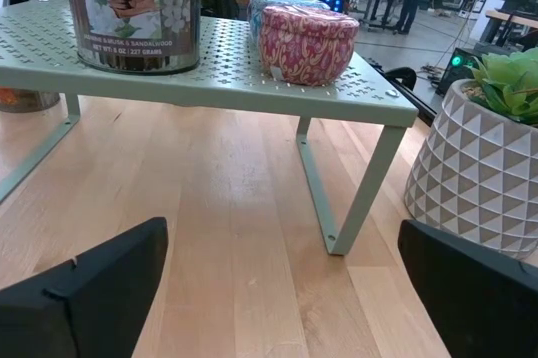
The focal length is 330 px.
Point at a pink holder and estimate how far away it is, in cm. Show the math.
Pixel: (305, 42)
Edge pixels: (259, 38), (352, 53)
Size in the image = √((352 - 259)² + (53 - 38)²) = 94 px
True size ≈ 5.8 cm
Distance from the camera = focal length · true size / size in the image = 330 · 5.8 / 94 = 20.4 cm
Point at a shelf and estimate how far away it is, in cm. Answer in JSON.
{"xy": [238, 80], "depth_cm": 19.6}
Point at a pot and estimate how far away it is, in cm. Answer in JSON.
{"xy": [493, 165], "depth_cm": 25.0}
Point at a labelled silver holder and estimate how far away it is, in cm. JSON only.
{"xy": [135, 35], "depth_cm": 17.1}
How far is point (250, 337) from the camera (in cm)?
20.6
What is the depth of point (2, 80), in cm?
17.4
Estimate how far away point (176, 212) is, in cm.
29.0
